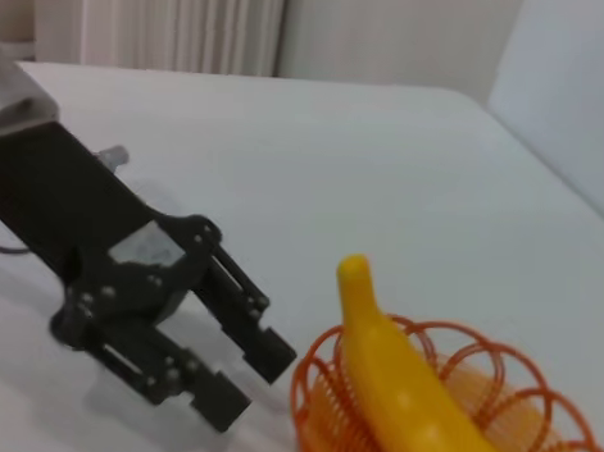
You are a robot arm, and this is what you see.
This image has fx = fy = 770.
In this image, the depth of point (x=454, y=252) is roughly 0.511 m.
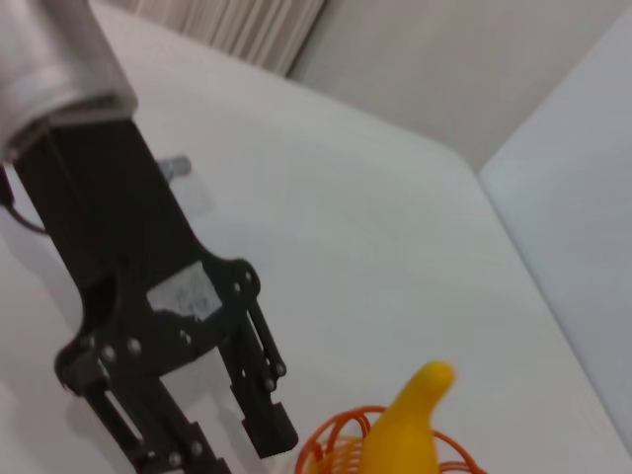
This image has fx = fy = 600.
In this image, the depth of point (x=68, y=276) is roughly 0.302 m.
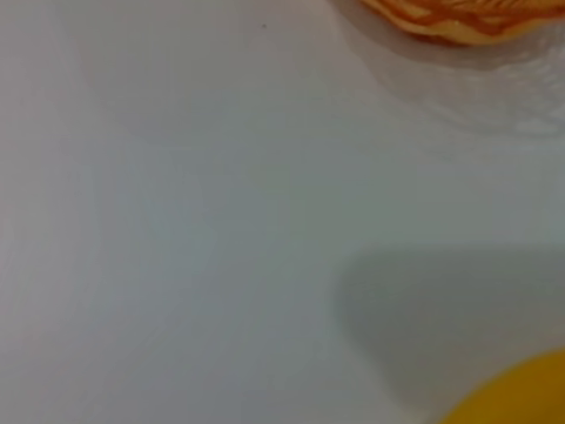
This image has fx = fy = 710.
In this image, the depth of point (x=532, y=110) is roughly 0.259 m.
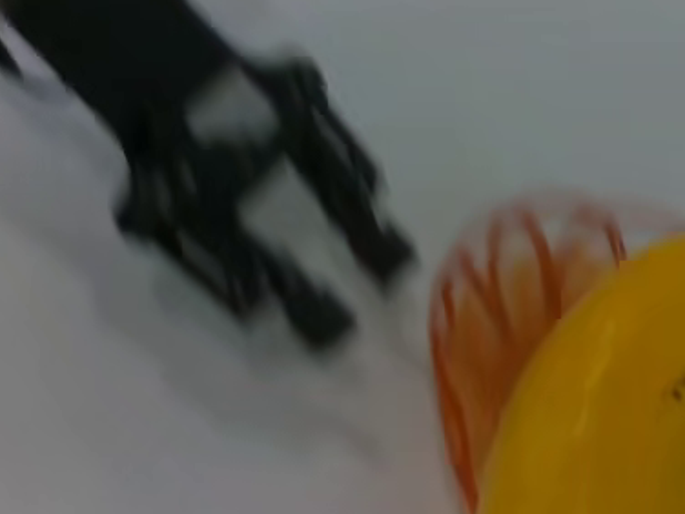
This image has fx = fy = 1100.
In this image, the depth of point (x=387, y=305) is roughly 0.401 m.
